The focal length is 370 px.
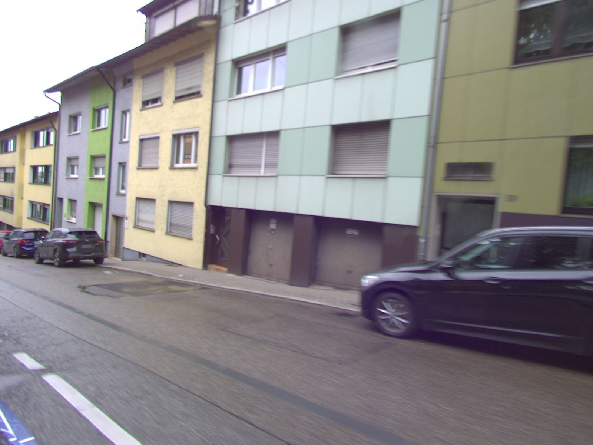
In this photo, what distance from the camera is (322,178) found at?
33.3 feet

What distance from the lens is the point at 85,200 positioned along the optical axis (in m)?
21.7

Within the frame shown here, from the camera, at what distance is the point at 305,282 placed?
10.6 meters

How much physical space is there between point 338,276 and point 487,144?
4.82 metres

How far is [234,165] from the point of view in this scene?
13.0m

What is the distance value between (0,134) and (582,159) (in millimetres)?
45135

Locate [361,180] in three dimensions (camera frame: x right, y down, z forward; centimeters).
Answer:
(164, -103, 936)

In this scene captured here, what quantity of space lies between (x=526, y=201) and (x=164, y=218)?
43.7 ft

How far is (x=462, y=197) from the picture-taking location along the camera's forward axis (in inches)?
321

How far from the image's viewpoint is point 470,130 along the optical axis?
7.74 metres

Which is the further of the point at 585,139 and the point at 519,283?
the point at 585,139

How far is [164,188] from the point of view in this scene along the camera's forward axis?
51.9ft

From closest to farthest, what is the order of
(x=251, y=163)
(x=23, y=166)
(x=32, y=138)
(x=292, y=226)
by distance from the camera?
1. (x=292, y=226)
2. (x=251, y=163)
3. (x=32, y=138)
4. (x=23, y=166)

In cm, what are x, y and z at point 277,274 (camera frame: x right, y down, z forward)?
(-62, 159, 1163)

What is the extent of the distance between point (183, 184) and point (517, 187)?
11.7 m

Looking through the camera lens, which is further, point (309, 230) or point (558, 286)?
point (309, 230)

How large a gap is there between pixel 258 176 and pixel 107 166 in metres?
11.9

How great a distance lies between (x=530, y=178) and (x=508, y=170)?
404mm

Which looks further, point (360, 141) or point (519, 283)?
point (360, 141)

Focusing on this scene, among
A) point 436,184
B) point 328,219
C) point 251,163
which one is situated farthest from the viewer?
point 251,163

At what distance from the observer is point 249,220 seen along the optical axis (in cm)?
1250

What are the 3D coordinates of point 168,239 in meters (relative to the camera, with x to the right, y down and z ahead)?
(-5.41, 0.71, 15.53)

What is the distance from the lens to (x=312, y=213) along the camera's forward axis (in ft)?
34.0
